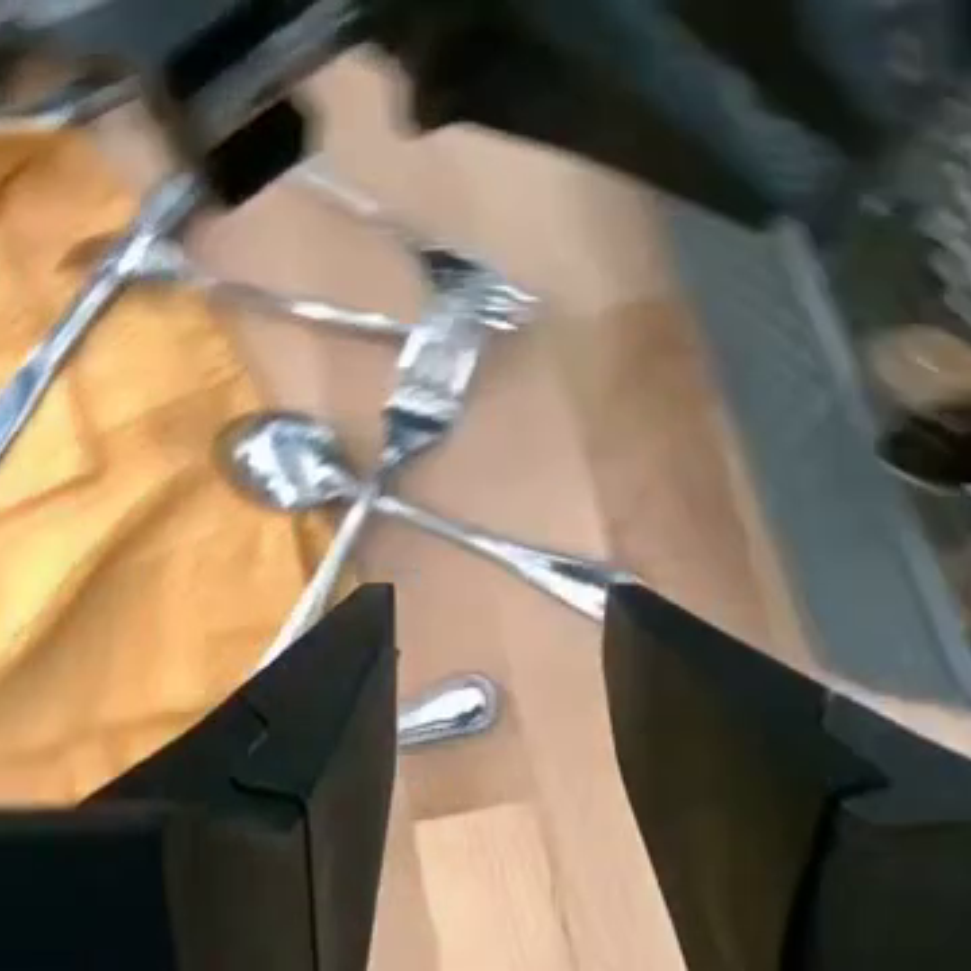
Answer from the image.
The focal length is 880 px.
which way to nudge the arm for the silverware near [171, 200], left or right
Left.
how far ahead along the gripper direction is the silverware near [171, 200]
304 millimetres.
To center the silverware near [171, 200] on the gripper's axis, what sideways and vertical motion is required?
119 millimetres to the left and 35 millimetres up.
